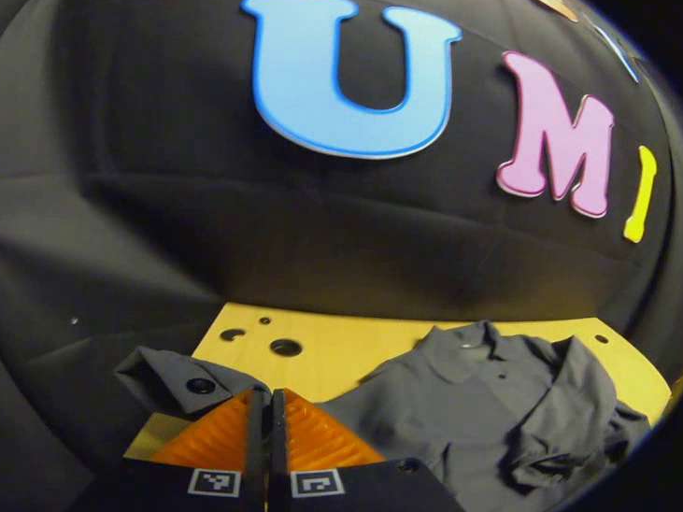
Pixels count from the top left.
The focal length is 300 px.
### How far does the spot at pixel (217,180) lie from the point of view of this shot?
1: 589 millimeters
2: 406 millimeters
2: 406 millimeters

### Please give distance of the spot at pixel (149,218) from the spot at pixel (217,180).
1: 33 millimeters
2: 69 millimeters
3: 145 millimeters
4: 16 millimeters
3: 145 millimeters

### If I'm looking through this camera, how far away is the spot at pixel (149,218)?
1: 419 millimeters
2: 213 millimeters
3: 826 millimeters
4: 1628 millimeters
1: 419 millimeters

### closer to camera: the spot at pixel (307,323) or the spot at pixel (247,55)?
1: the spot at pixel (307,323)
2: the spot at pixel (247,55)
2: the spot at pixel (247,55)

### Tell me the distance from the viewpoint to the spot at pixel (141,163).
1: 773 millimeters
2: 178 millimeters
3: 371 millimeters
3: 371 millimeters

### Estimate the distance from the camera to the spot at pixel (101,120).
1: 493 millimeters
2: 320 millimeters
2: 320 millimeters

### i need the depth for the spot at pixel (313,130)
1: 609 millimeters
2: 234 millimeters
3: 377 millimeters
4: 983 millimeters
3: 377 millimeters

